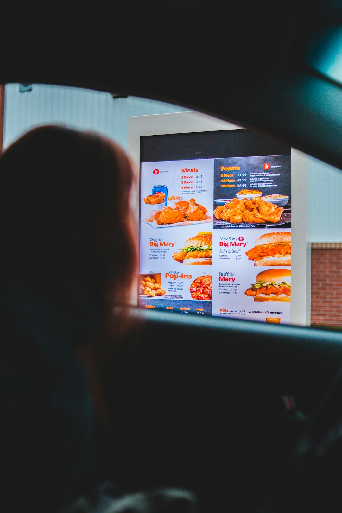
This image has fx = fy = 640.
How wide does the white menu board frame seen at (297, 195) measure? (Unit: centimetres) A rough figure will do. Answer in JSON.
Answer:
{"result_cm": 95}
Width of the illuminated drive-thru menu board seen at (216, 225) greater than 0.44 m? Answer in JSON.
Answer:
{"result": true}
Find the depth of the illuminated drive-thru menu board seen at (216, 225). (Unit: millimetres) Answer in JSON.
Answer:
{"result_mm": 2855}
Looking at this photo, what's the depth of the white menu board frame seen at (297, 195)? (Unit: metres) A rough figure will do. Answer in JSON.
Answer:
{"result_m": 2.72}
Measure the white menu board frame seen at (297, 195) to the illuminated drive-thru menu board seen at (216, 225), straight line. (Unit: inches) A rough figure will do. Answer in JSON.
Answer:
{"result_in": 15}
